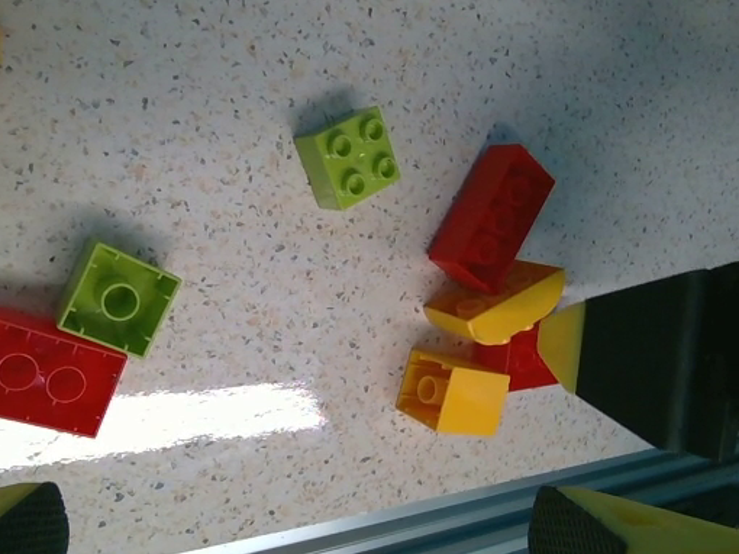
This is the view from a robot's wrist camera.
1. If you flipped this picture across its vertical axis, on which side of the red lego at column 26, row 371 would the green lego at column 349, row 163 be: right or left?
Left.
2. Does a band rising from the image's bottom edge touch the red lego at column 26, row 371 before it touches the green lego at column 349, row 163?
Yes.
3. If this photo were flipped vertically, which side of the green lego at column 349, row 163 would the red lego at column 26, row 371 appear on, left or right?
Left.
4. If you read the image row by row starting at the top edge, which of the red lego at column 26, row 371 or the green lego at column 349, row 163 comes up first?
The green lego.
